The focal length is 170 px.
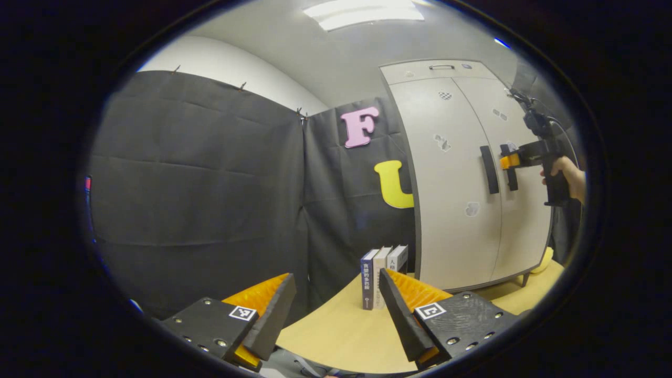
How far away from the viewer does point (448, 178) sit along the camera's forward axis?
396 mm

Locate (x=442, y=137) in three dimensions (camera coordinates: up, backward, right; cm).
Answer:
(18.4, -40.3, 32.0)

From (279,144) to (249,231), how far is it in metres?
0.678

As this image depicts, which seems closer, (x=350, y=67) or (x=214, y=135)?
(x=214, y=135)

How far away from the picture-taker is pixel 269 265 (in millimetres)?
831

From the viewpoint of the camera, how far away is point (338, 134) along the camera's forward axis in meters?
1.220

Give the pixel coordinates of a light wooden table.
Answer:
(336, 331)

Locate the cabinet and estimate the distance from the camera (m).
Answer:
[452, 210], 0.387 m

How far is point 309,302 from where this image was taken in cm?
107.5

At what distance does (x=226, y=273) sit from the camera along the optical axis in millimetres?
599

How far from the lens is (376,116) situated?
3.717ft

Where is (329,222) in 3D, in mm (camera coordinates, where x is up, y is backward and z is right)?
(-251, -1164, -43)

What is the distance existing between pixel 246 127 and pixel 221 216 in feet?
1.913

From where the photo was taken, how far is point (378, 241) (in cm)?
104.2

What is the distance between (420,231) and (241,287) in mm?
882

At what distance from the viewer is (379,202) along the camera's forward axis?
1.053m

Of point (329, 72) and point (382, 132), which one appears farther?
point (329, 72)

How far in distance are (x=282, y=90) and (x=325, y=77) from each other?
32.97 inches

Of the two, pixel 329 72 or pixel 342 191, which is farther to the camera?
pixel 329 72
